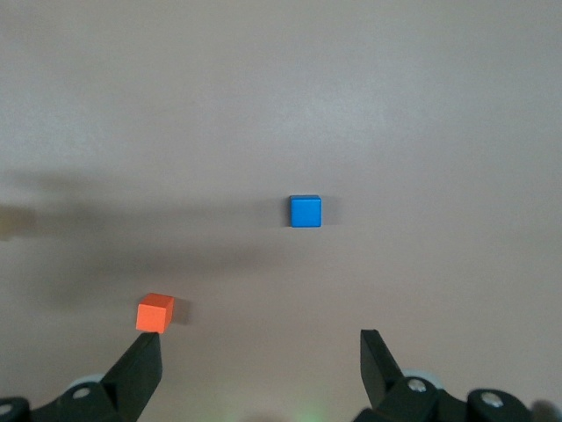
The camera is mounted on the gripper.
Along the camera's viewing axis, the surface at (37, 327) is 65.1 centimeters out.
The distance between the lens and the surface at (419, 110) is 58.4 centimeters.
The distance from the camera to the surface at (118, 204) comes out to 61.1 centimeters.
